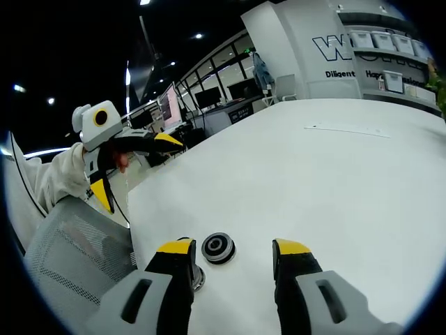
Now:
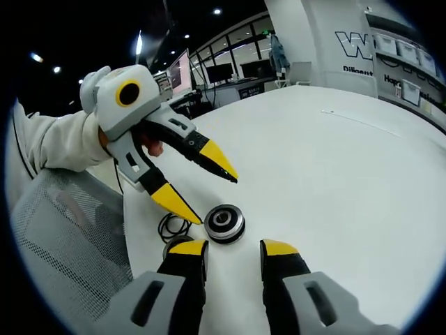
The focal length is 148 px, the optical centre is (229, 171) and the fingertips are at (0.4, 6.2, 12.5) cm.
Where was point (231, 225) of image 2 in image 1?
[222, 249]
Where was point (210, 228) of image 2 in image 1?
[206, 252]
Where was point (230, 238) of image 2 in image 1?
[222, 259]
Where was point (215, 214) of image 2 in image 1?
[209, 241]
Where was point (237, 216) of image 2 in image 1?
[227, 241]
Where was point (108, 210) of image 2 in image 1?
[115, 242]
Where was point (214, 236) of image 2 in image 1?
[209, 258]
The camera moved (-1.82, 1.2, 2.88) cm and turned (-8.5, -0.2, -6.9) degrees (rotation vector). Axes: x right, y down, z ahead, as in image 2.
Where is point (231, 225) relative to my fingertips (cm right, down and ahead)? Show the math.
Same point in image 1: (222, 249)
Lens distortion: too large to triangulate
Depth by eye: about 13.7 cm
Right of the camera: about 0.2 cm
Down from the camera: about 5.2 cm
Offset = (right, down, depth) - fingertips = (0.2, 5.2, 13.7) - (0.4, 6.2, 12.5) = (-0.2, -1.0, 1.2) cm
Between the fingers? maybe
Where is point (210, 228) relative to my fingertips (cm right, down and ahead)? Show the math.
Same point in image 1: (206, 252)
Lens distortion: too large to triangulate
Depth by eye: about 14.0 cm
Right of the camera: about -1.9 cm
Down from the camera: about 5.7 cm
Offset = (right, down, depth) - fingertips = (-1.9, 5.7, 14.0) - (0.4, 6.2, 12.5) = (-2.3, -0.5, 1.5) cm
Between the fingers? maybe
